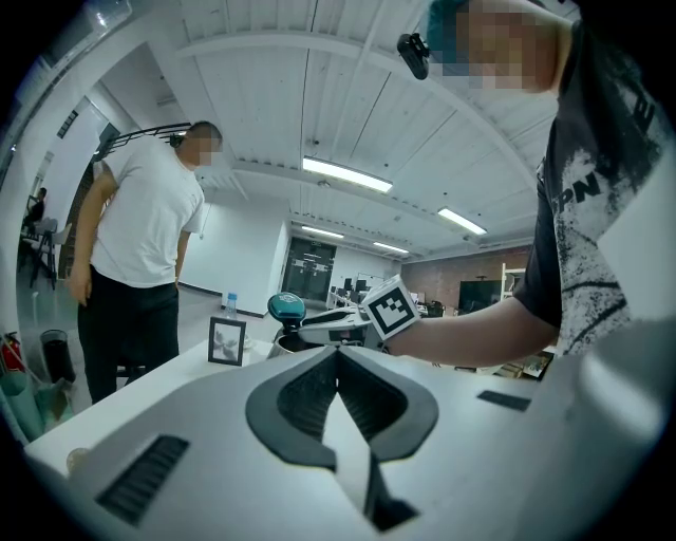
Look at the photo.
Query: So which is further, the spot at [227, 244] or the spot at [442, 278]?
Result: The spot at [442, 278]
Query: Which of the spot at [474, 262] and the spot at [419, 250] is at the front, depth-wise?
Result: The spot at [474, 262]
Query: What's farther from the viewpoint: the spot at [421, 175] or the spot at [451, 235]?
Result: The spot at [451, 235]
